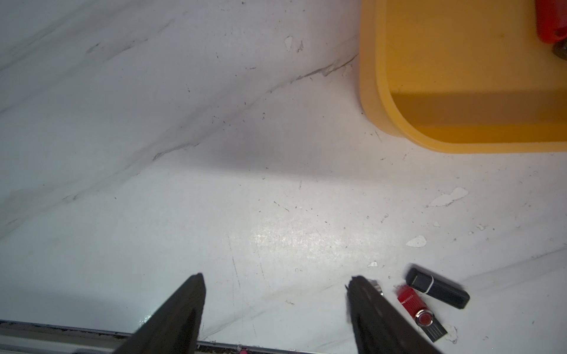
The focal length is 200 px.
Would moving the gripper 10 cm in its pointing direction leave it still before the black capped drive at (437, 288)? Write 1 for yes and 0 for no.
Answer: 0
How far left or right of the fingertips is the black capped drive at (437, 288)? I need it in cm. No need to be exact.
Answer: 15 cm right
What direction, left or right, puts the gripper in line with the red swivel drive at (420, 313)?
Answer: right
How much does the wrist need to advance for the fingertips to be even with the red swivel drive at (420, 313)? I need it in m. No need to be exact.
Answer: 0.05 m
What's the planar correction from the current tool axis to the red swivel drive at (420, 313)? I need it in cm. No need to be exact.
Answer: 13 cm right and 11 cm down
